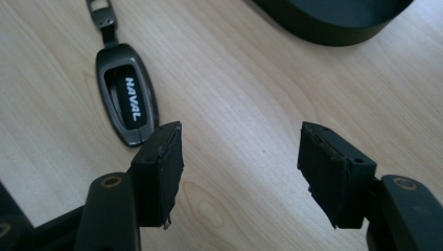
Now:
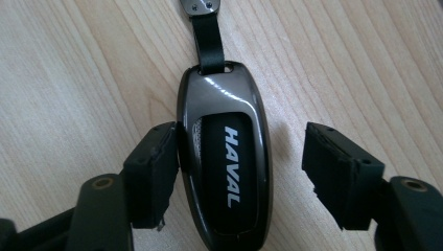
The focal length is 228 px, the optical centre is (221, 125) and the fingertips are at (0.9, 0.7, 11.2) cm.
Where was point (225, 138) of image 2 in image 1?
[126, 83]
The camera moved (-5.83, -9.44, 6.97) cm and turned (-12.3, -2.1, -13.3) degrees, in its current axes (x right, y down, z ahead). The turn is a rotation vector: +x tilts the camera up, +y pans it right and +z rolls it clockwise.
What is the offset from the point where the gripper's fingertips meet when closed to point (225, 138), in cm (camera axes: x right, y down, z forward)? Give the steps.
Same point in image 1: (126, 83)
Lens distortion: small
Corrected for the turn = (126, 83) rotated by (12.3, 2.1, 13.3) degrees = (148, 9)
Disparity in y = 9 − 138 = -129 px
Pixels from centre = 9 − 125 = -116 px
Depth = (focal length × move down − pixels from centre × move ahead) / disparity = (228 × (-9.44) − (-116) × 6.97) / (-129) = (-2152.32 − (-808.52)) / (-129) = -1343.8 / (-129) = 10.4 cm
Right of the camera = (x − centre x) × depth / focal length = (225 − 221) × 10.4 / 228 = 0.2 cm
Down from the camera = (y − centre y) × depth / focal length = (138 − 125) × 10.4 / 228 = 0.6 cm
Offset = (right, down, depth) − fingertips = (0.2, 0.6, 10.4) − (0.9, 0.7, 11.2) = (-0.7, -0.1, -0.8) cm
Would the fingertips close on that exact spot? yes
